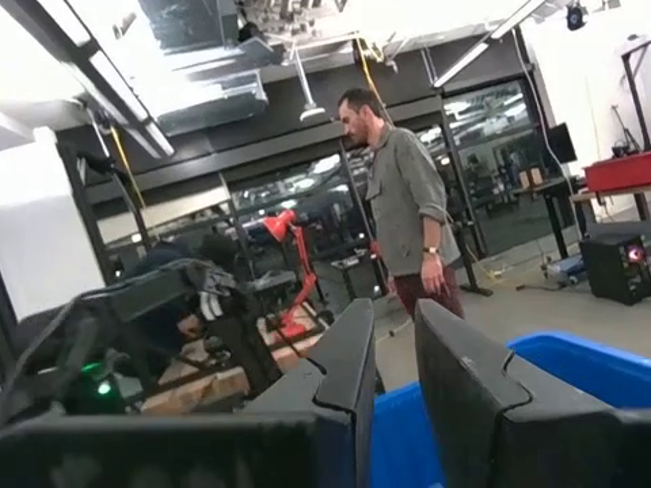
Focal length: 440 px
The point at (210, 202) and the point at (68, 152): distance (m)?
~3.0 m
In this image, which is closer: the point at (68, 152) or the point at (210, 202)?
the point at (68, 152)
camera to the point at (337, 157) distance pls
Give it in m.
~5.2 m
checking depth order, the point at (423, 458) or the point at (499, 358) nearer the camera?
the point at (499, 358)
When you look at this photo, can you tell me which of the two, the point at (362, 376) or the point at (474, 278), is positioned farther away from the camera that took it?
the point at (474, 278)
